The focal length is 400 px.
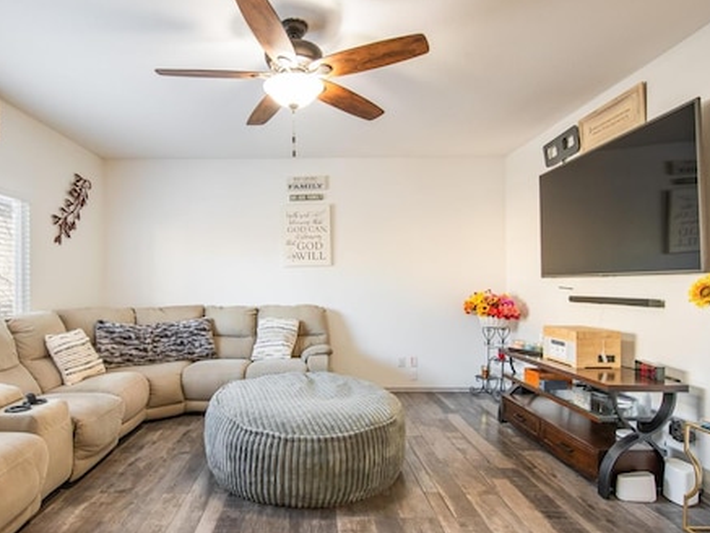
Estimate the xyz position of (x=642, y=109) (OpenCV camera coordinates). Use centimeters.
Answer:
(173, -96, 287)

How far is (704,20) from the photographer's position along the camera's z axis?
7.96 feet

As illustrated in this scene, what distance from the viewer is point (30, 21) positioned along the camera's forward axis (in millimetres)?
1846

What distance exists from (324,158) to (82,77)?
2.43m

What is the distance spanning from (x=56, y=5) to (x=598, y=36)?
9.13 ft

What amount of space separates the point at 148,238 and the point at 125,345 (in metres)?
1.34

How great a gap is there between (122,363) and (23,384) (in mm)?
953

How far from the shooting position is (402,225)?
450cm

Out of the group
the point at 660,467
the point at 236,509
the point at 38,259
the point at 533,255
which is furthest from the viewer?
the point at 533,255

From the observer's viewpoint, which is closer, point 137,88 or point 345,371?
point 137,88

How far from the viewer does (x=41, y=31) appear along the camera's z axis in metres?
1.92

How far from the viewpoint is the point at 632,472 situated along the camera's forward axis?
2.42m

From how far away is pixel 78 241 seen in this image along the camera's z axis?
3.62 m

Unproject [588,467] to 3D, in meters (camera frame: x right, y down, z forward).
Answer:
(1.32, 1.17, 2.53)

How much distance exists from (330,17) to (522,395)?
310 centimetres

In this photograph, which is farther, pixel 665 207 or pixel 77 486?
pixel 665 207

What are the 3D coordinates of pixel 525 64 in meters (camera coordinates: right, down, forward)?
(0.99, -1.22, 2.70)

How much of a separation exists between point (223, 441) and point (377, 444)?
2.73 ft

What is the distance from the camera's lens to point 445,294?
14.8 feet

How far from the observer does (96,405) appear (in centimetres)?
224

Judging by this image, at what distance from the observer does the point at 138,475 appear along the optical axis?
7.27 feet

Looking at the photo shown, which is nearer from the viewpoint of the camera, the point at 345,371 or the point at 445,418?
the point at 445,418

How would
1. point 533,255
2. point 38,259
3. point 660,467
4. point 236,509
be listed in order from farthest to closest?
point 533,255
point 38,259
point 660,467
point 236,509
